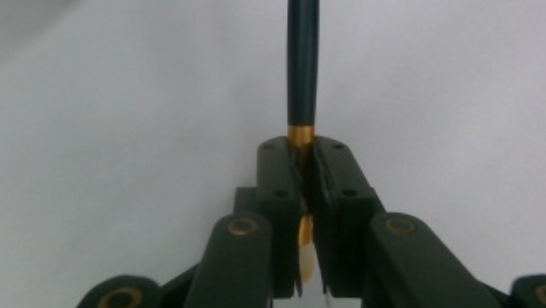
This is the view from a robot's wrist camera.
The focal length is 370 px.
Quick one: the handle at (301, 34) nearer the lens than pixel (526, 142)? Write 1 for yes and 0 for no. 1
Not the pixel distance, the real one: how far is pixel (187, 84) from the handle at (301, 34)? I get 6.9 cm.
I need to know which is nearer the camera, pixel (506, 240) or pixel (56, 99). Should be pixel (56, 99).
